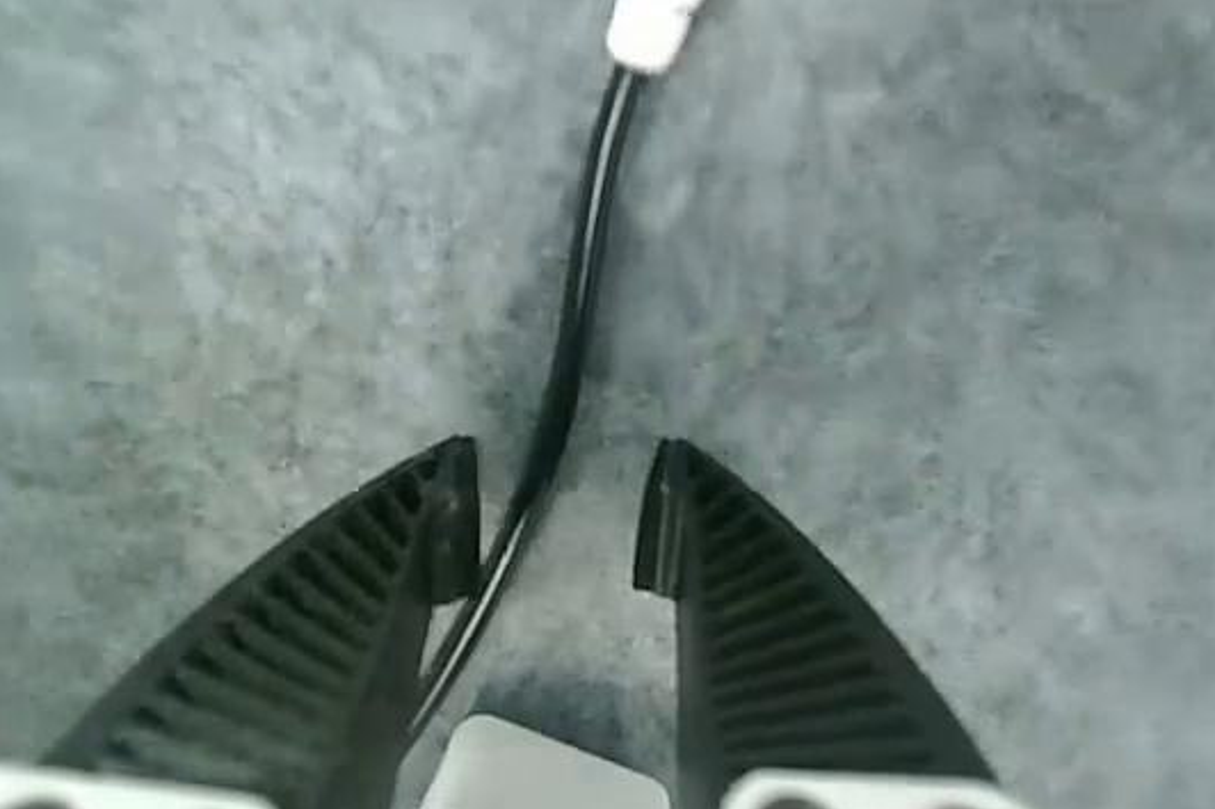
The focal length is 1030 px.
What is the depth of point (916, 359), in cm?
12.2
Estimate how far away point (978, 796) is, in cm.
7.4
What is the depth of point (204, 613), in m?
0.096
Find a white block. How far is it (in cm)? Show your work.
Location: (508, 794)
Endpoints: (432, 785), (661, 785)
Size in the image = 661 - 432 = 229 px
Actual size ≈ 3.0 cm
Distance from the camera = focal length × actual size / size in the image = 1030 × 3.0 / 229 = 13.5 cm
